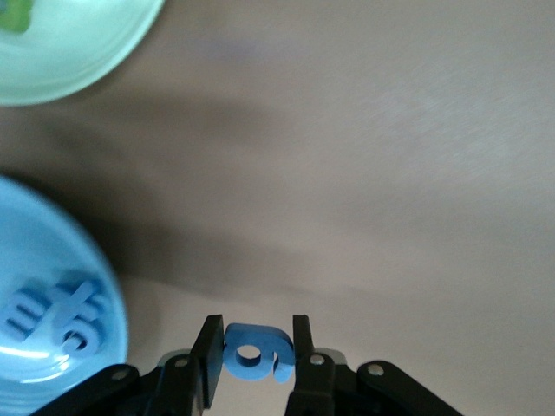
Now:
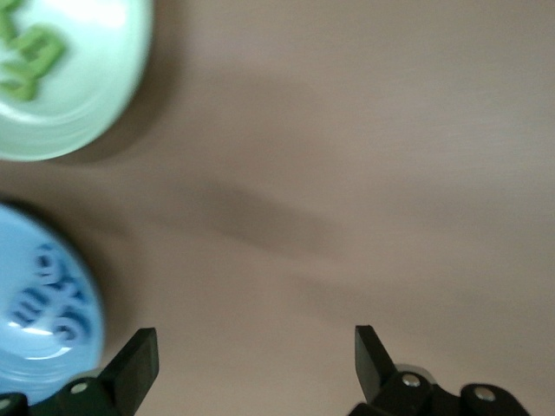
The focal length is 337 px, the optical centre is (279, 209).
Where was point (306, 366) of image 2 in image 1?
hidden
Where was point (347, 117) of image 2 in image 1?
[350, 61]
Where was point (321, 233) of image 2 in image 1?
[330, 201]
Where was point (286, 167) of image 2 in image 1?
[285, 127]
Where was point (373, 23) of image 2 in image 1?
out of view
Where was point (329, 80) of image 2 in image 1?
[327, 19]
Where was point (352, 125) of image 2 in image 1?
[357, 70]
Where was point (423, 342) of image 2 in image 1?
[455, 318]
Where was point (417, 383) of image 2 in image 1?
on the gripper
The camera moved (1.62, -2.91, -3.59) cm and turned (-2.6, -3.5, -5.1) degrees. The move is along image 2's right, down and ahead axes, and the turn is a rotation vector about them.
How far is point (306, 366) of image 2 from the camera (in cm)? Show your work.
Same point in image 1: hidden, so can't triangulate
Depth by eye ≈ 28.5 cm
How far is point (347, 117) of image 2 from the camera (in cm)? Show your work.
Same point in image 1: (350, 61)
Lens distortion: small
With the camera's turn undone = (350, 61) rotated by (2.6, 3.5, 5.1) degrees = (388, 48)
Shift in y = 48 − 117 = -69 px
Pixels from centre = 48 − 209 = -161 px
Depth = (focal length × move down − pixels from centre × move ahead) ÷ shift = (337 × (-2.91) − (-161) × (-3.59)) ÷ (-69) = (-980.67 − 577.99) ÷ (-69) = -1558.66 ÷ (-69) = 22.6 cm
